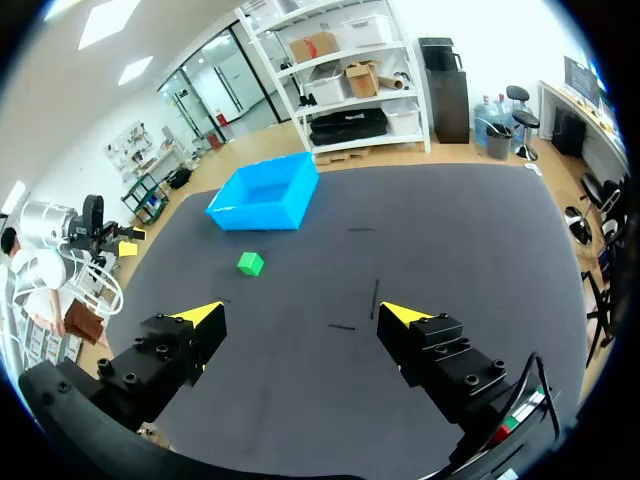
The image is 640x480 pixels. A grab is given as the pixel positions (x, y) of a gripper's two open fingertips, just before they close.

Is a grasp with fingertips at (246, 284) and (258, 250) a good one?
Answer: Yes

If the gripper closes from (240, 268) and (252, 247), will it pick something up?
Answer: No

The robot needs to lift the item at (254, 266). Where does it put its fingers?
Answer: [[245, 279], [260, 253]]

